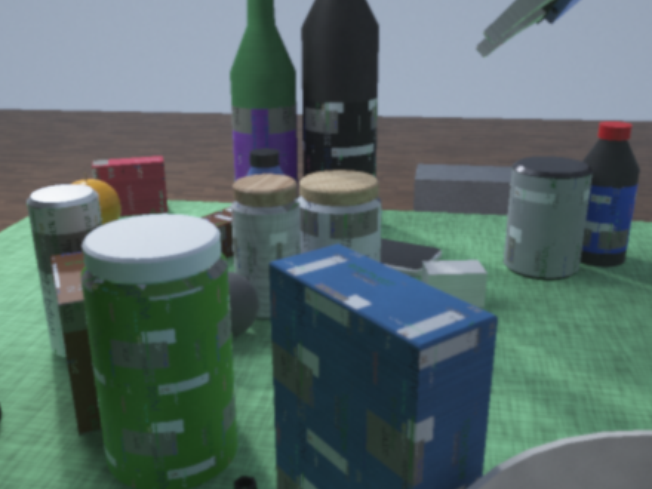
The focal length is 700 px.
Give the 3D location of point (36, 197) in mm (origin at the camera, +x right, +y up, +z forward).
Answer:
(-219, 35, 522)

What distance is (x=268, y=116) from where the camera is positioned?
30.90 inches

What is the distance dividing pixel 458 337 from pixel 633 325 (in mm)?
443

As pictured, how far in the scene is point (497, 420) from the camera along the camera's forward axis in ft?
1.596

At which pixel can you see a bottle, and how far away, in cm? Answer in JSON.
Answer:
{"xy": [340, 74], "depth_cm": 77.0}

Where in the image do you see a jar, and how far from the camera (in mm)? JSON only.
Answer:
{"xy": [264, 230], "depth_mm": 591}

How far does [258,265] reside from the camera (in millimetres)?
602

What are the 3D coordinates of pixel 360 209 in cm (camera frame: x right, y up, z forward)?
(3.1, 3.1, 63.2)

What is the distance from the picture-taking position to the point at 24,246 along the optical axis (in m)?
0.803

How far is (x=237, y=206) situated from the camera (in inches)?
23.56

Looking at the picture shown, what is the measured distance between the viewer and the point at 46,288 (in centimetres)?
53.8

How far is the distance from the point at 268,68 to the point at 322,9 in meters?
0.085

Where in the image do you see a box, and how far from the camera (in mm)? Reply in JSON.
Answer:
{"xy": [135, 184], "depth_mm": 894}

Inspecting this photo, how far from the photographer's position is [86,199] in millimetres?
525

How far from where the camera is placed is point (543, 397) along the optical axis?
51.2cm
